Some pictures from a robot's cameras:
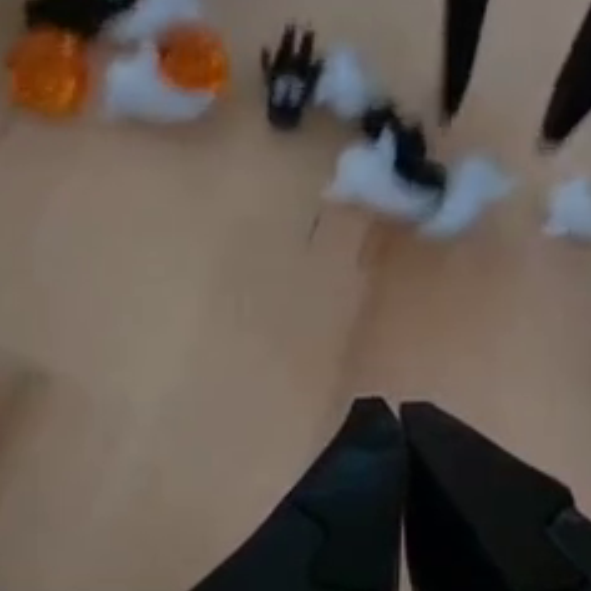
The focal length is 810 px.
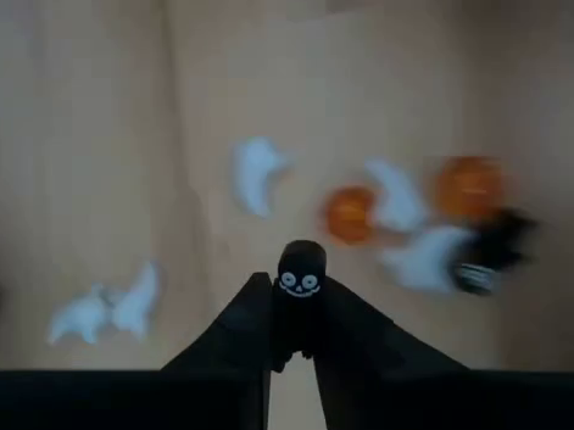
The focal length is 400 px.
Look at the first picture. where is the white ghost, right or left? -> right
